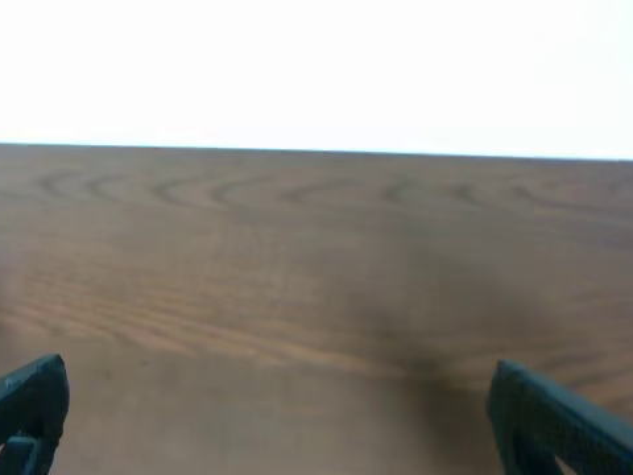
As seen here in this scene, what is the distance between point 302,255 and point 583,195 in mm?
368

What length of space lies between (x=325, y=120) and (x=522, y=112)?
0.254 m

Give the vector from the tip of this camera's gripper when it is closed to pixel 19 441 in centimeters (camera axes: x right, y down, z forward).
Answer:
(-4.9, 0.5, -1.7)

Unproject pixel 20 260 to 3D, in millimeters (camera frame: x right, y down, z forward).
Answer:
(-401, 31, 542)

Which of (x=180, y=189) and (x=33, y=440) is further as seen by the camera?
(x=180, y=189)

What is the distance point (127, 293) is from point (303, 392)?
24.7cm

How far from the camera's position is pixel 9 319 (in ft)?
1.577

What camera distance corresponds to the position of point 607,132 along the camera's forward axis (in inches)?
22.78

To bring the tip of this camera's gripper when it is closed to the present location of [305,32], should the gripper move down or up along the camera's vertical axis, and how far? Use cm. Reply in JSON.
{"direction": "up", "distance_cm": 28.3}

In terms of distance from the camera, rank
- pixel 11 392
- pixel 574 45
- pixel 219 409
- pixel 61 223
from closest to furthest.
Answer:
pixel 11 392, pixel 219 409, pixel 574 45, pixel 61 223

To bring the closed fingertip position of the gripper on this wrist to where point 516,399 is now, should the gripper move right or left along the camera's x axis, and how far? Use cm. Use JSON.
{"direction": "right", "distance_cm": 4.9}

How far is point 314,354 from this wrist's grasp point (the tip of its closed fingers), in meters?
0.359

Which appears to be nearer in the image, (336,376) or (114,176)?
(336,376)

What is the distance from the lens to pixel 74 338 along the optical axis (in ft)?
1.516

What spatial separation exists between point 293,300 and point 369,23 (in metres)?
0.332

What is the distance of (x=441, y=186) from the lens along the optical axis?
599 mm

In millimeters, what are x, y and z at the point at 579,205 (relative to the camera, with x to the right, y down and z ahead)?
(328, -41, 565)

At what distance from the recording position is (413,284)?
0.496 metres

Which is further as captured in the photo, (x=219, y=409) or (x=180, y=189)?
(x=180, y=189)

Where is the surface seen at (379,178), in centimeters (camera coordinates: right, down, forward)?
(8.7, -8.3, 61.6)

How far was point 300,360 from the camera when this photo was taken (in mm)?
439

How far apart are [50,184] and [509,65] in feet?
2.207

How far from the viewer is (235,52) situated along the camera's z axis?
544 mm

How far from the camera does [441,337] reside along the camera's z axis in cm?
45.2

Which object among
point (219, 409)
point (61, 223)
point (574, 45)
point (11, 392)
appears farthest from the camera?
point (61, 223)

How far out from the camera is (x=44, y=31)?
552mm

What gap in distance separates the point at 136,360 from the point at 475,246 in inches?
16.13
